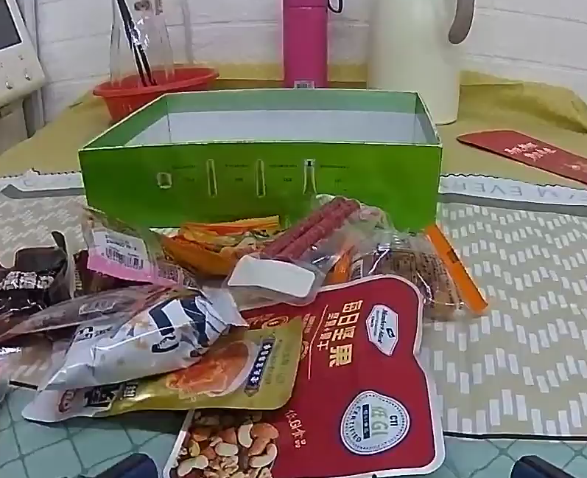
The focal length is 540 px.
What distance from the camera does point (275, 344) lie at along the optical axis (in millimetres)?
256

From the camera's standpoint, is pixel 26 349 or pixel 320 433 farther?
pixel 26 349

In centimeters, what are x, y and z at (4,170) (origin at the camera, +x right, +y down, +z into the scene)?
(-37.3, -10.0, 64.1)

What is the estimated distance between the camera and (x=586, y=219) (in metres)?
0.439

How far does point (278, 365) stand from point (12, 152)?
65.0 centimetres

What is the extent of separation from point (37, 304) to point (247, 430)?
18.2 centimetres

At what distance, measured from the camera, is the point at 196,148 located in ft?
1.323

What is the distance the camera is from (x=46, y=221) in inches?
18.56

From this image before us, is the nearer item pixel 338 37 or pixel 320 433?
pixel 320 433

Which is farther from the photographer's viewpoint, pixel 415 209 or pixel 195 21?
pixel 195 21

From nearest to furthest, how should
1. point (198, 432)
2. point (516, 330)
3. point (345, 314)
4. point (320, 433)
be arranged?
1. point (320, 433)
2. point (198, 432)
3. point (345, 314)
4. point (516, 330)

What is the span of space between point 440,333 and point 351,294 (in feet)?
0.187

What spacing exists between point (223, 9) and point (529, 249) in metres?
0.647

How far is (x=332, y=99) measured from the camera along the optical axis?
581mm

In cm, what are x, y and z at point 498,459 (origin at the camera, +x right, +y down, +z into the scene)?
(8.9, 9.4, 21.2)

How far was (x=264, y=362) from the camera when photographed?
0.244 meters

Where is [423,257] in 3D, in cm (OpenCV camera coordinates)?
(7.4, 0.9, 30.8)

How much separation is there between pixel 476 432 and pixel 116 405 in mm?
167

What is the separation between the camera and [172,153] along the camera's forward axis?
40.7 cm

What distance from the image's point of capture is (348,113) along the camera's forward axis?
0.584 metres

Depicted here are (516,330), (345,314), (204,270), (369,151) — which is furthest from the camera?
(369,151)

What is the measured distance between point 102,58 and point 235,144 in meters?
0.628

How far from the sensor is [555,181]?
52.6 cm
